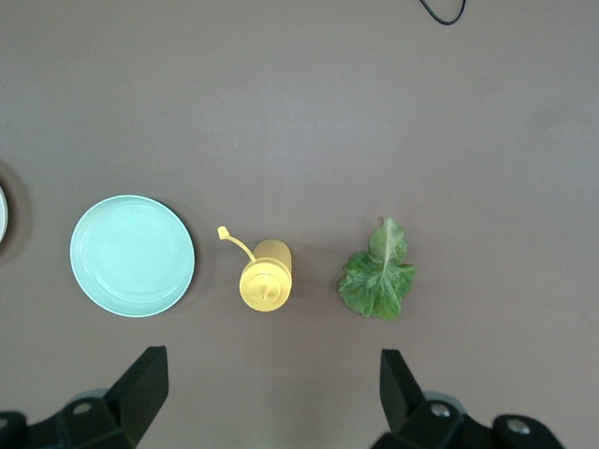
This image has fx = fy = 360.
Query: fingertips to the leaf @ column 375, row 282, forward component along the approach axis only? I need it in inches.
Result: Around 15.8 inches.
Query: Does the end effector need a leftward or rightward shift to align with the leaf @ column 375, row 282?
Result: Right.
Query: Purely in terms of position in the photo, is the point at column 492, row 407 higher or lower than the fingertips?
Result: Lower.
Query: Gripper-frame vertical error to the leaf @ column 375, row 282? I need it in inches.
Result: Down 3.0 inches.
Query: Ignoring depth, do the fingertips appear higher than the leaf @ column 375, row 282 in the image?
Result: No.
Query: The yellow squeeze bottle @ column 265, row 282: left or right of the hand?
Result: Left.
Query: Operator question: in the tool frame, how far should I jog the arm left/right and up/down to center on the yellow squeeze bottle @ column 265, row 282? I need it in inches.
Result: Left 1.1 inches; down 1.4 inches.
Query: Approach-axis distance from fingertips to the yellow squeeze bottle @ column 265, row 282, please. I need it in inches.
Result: Around 10.1 inches.
